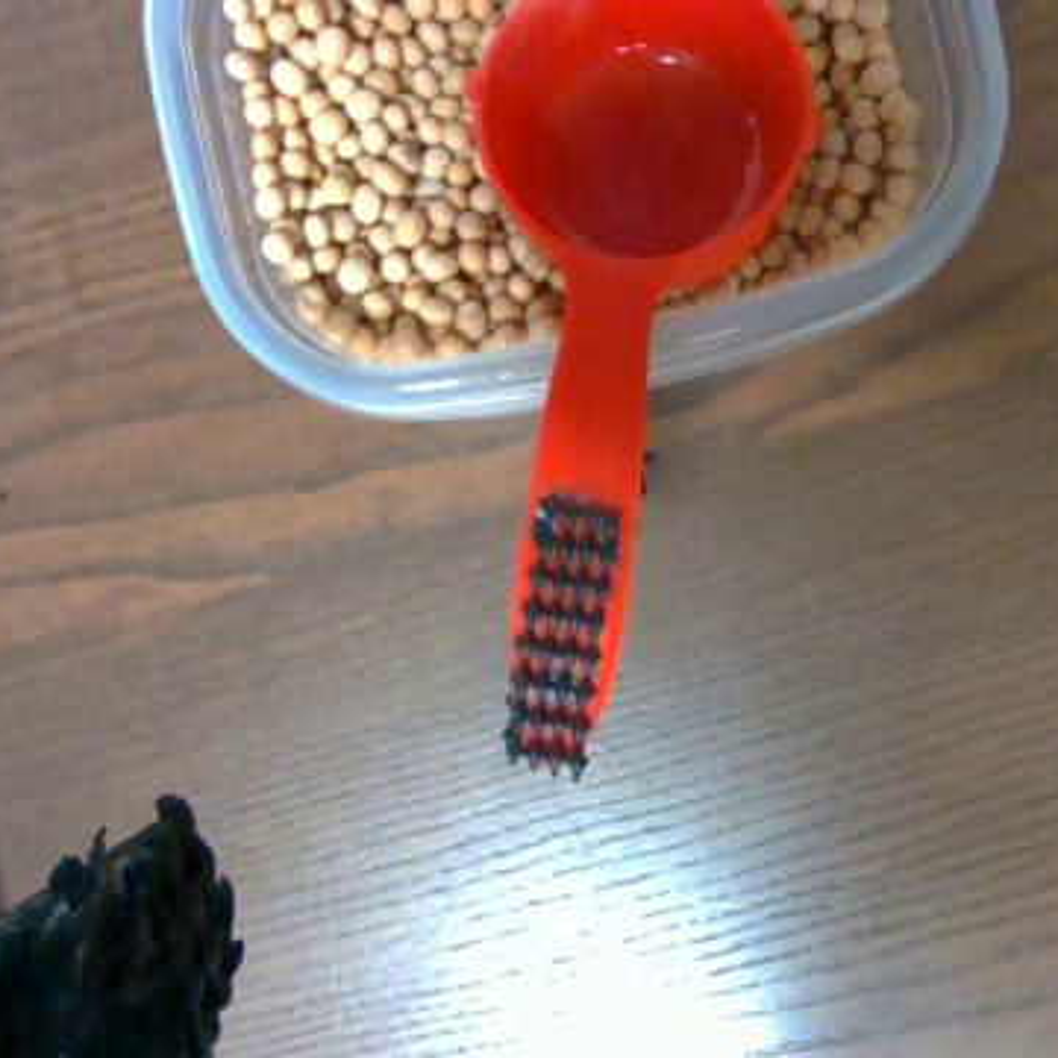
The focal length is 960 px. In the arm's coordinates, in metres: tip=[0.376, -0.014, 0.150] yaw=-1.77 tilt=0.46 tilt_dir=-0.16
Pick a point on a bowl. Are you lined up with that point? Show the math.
Bowl: at (724, 336)
Spot straight below the gripper: (675, 675)
Offset right in the image ≈ 0.009 m
Offset up in the image ≈ 0.074 m
Image right, in the arm's axes = (cos(yaw), sin(yaw)) = (cos(-1.77), sin(-1.77)) = (-0.198, -0.980)
Image up, in the arm's axes = (-sin(yaw), cos(yaw)) = (0.980, -0.198)
Move = offset right × image right + offset up × image up = 0.009 × (-0.198, -0.980) + 0.074 × (0.980, -0.198) = (0.071, -0.023) m
Goal = tip + move = (0.376, -0.014) + (0.071, -0.023) = (0.447, -0.037) m
Length of the move = √(0.071² + (-0.023)²) = 0.075 m
Lined up (within 0.02 m)? 0.075 ≥ 0.02, so no
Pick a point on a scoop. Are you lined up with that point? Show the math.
Scoop: at (648, 116)
Spot straight below the gripper: (675, 675)
Offset right in the image ≈ -0.006 m
Offset up in the image ≈ 0.126 m
Image right, in the arm's axes = (cos(yaw), sin(yaw)) = (cos(-1.77), sin(-1.77)) = (-0.198, -0.980)
Image up, in the arm's axes = (-sin(yaw), cos(yaw)) = (0.980, -0.198)
Move = offset right × image right + offset up × image up = -0.006 × (-0.198, -0.980) + 0.126 × (0.980, -0.198) = (0.125, -0.019) m
Goal = tip + move = (0.376, -0.014) + (0.125, -0.019) = (0.501, -0.033) m
Length of the move = √(0.125² + (-0.019)²) = 0.126 m
Lined up (within 0.02 m)? 0.126 ≥ 0.02, so no
